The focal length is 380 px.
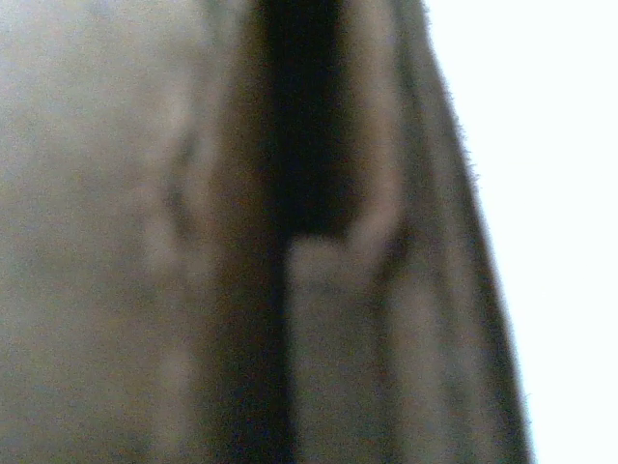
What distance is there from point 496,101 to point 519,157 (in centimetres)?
3.0

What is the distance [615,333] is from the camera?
16.2 cm

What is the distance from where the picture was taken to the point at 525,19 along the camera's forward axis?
19.7cm

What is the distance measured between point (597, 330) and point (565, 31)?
150 mm

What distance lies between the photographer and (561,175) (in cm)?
17.8

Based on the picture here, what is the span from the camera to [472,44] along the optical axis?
0.194m

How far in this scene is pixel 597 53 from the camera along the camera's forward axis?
0.192 metres

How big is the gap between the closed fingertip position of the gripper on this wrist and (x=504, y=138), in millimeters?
154

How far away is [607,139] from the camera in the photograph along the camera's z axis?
0.597ft

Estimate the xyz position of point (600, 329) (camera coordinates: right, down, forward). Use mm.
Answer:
(126, 41, 163)

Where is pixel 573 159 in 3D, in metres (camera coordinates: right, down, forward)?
(0.126, -0.036, 0.180)

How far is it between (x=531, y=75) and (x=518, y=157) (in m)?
0.046

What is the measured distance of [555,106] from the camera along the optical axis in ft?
0.610

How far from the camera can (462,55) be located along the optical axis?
19.2 centimetres

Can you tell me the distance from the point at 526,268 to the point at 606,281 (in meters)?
0.036

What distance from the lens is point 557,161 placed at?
0.589 ft

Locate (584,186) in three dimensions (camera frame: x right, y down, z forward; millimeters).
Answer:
(130, -23, 177)

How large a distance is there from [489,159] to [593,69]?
0.076 metres
